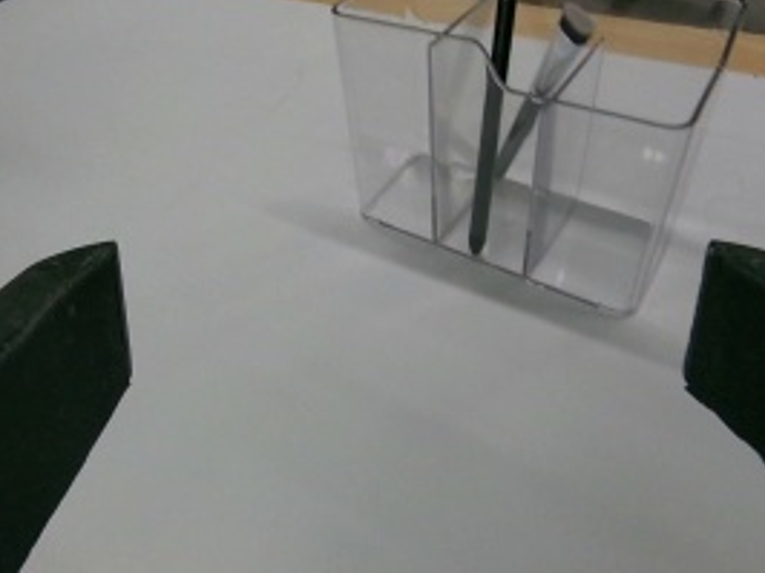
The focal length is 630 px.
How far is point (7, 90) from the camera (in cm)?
44.0
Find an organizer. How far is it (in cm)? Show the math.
Pixel: (585, 191)
Opposite edges: (337, 44), (689, 162)
Size in pixels = sqrt((689 - 337)^2 + (162 - 44)^2) = 371 px
Actual size: about 12.7 cm
Depth = focal length * actual size / size in pixels = 630 * 12.7 / 371 = 21.6 cm
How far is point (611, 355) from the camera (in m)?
0.223
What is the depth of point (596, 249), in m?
0.222
